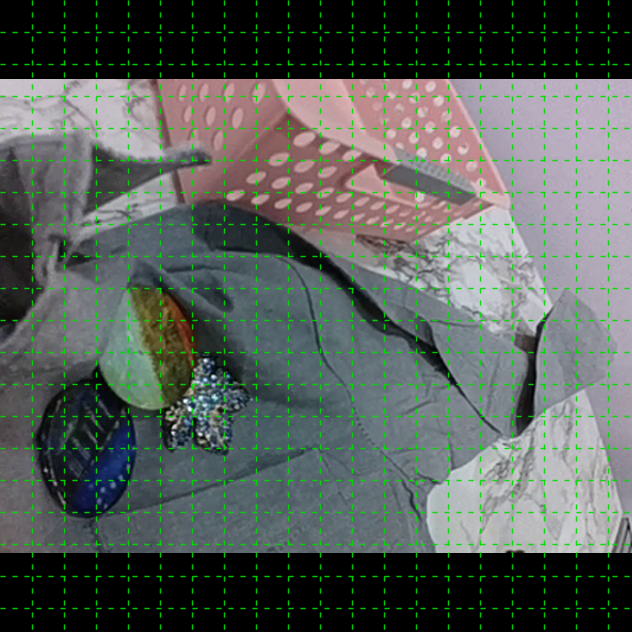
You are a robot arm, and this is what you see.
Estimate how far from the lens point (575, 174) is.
58.8cm.

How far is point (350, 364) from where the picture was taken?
25.4cm.

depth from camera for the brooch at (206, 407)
18.6cm.

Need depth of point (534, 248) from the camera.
64.3cm.

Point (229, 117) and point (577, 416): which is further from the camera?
Point (577, 416).

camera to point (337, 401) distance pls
23.7cm.

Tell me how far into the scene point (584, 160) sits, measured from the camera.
57.6cm.

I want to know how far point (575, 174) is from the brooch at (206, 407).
60.8cm.

